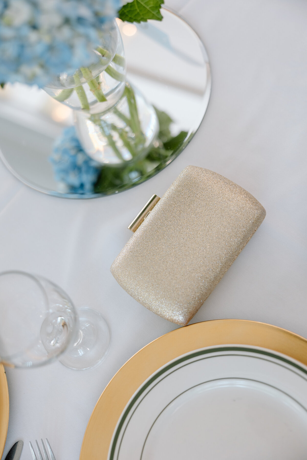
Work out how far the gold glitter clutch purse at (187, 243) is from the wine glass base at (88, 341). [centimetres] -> Roughly 16.9 cm.
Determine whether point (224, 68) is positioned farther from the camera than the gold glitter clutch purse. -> Yes.
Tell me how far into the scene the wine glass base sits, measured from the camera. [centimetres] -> Approximately 50.8 cm.
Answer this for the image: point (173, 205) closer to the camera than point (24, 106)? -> Yes.
